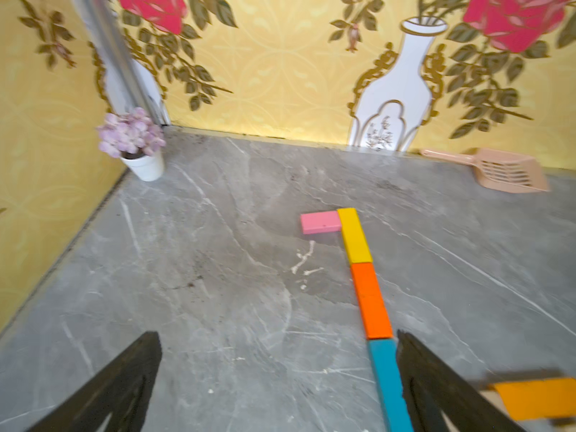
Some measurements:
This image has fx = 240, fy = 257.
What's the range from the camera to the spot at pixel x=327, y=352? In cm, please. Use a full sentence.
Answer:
In camera coordinates, the spot at pixel x=327, y=352 has a depth of 29.6 centimeters.
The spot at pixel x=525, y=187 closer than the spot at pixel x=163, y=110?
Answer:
yes
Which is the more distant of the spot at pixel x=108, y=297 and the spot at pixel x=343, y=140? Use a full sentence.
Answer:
Of the pair the spot at pixel x=108, y=297 and the spot at pixel x=343, y=140, the one farther out is the spot at pixel x=343, y=140.
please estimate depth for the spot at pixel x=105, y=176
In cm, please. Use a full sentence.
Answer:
From where the picture was taken, the spot at pixel x=105, y=176 is about 47.7 centimeters away.
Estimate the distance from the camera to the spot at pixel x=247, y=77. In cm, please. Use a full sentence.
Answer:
The estimated depth of the spot at pixel x=247, y=77 from the camera is 46.8 centimeters.
